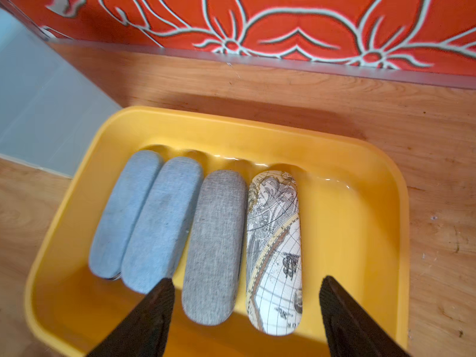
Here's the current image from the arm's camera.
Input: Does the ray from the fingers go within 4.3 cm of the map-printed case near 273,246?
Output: nope
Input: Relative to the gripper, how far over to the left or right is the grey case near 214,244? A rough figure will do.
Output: left 4 cm
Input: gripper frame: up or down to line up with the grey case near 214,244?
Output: down
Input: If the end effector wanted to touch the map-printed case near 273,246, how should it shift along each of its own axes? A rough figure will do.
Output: right 3 cm / down 7 cm / forward 10 cm
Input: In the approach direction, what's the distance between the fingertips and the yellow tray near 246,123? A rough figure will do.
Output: approximately 16 cm
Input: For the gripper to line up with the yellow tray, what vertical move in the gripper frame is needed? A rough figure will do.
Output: up 4 cm
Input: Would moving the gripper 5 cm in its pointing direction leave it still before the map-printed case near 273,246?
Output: yep
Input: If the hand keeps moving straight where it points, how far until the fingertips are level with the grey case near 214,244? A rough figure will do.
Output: approximately 10 cm
